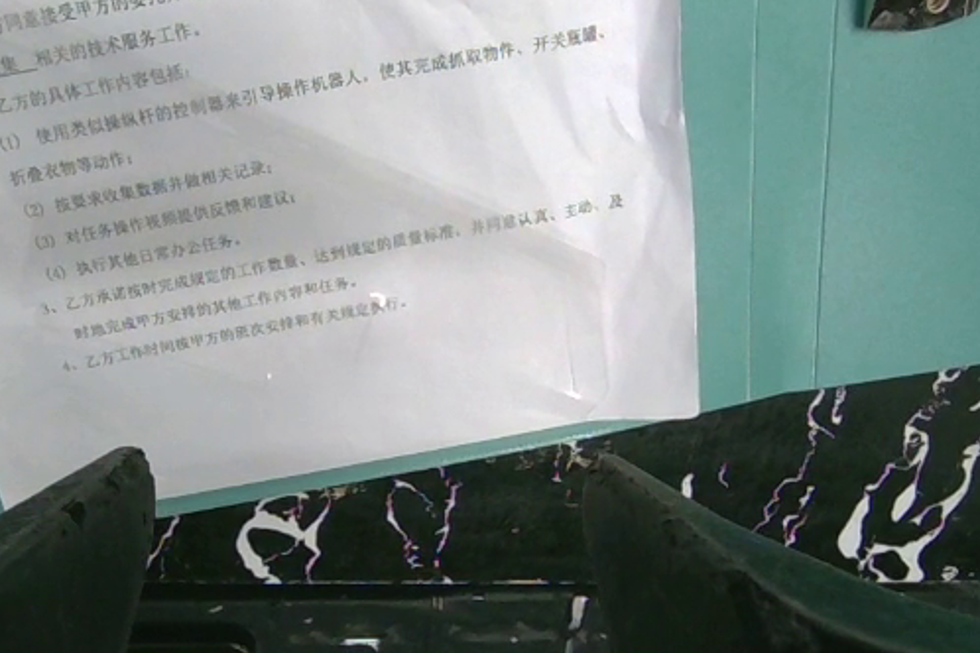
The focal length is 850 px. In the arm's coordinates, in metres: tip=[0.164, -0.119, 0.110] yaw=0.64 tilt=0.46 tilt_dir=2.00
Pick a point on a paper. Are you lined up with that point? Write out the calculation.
Paper: pixel (256, 130)
Where the gripper would land: (333, 292)
Offset right in the image ≈ -0.019 m
Offset up in the image ≈ 0.044 m
Image right, in the arm's axes = (cos(yaw), sin(yaw)) = (cos(0.64), sin(0.64)) = (0.802, 0.597)
Image up, in the arm's axes = (-sin(yaw), cos(yaw)) = (-0.597, 0.802)
Move = offset right × image right + offset up × image up = -0.019 × (0.802, 0.597) + 0.044 × (-0.597, 0.802) = (-0.042, 0.024) m
Goal = tip + move = (0.164, -0.119) + (-0.042, 0.024) = (0.122, -0.095) m
Distance to move = √((-0.042)² + 0.024²) = 0.048 m
Lined up (within 0.02 m)? 0.048 ≥ 0.02, so no
